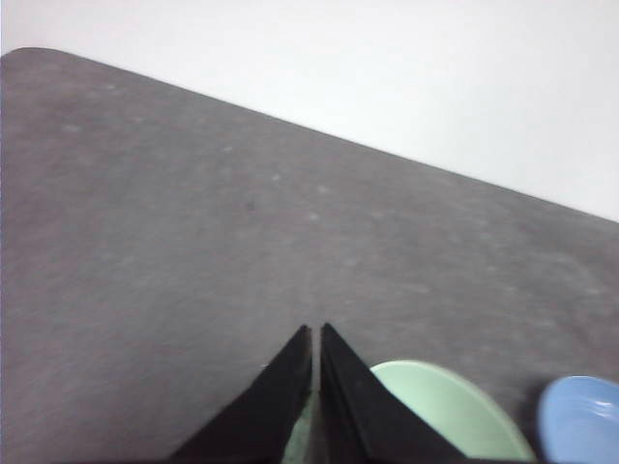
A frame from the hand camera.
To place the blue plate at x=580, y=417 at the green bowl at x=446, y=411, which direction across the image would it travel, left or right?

Left

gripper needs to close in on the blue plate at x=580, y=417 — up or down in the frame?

Down

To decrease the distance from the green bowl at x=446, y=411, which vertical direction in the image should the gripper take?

Down

